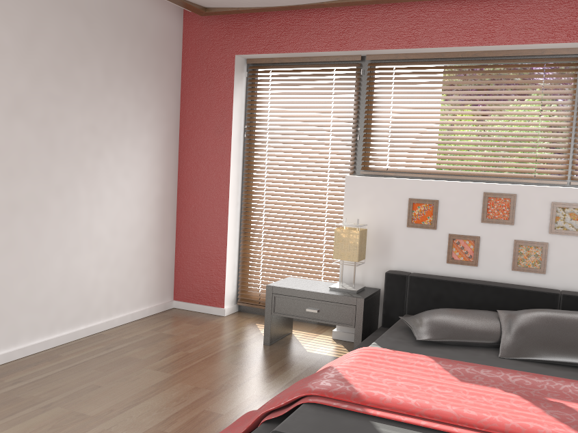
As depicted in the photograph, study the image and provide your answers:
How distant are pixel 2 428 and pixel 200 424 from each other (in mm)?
890

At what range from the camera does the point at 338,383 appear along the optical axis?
249cm

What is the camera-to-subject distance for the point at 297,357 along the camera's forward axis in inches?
156

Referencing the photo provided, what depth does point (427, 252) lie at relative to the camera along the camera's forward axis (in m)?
4.17

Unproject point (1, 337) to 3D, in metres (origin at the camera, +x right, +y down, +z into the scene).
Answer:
(-1.69, 0.71, 3.51)

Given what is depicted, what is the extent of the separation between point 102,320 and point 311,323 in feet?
5.33

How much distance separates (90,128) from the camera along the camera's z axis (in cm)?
407

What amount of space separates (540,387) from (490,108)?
2.17m

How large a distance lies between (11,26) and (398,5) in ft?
8.25

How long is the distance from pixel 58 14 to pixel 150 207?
1594mm

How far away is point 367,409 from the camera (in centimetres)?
232

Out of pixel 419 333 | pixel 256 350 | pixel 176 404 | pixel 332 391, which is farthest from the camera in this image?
pixel 256 350

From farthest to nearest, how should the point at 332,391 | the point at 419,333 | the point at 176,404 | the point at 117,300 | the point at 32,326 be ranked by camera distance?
1. the point at 117,300
2. the point at 32,326
3. the point at 419,333
4. the point at 176,404
5. the point at 332,391

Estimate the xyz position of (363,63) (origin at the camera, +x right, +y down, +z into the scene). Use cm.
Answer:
(56, -115, 459)

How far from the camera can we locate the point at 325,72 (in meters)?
4.75

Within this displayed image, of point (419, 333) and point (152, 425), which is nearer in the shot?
point (152, 425)

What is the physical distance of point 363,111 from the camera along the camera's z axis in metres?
4.61

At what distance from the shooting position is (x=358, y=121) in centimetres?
463

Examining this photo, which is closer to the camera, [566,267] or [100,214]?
[566,267]

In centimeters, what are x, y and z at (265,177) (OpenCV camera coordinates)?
(-19, -31, 492)

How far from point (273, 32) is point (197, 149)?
1.12 metres

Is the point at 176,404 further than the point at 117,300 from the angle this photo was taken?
No

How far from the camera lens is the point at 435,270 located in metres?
4.15
